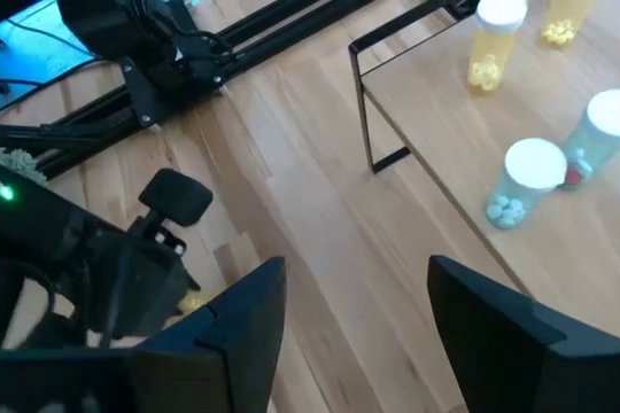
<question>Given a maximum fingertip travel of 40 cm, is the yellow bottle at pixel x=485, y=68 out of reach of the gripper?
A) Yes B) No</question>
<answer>B</answer>
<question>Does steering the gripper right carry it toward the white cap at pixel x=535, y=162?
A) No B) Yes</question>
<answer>B</answer>
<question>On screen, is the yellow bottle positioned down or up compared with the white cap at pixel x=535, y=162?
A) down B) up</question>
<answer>B</answer>
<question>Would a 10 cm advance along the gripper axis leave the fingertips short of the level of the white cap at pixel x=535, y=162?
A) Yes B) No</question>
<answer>B</answer>
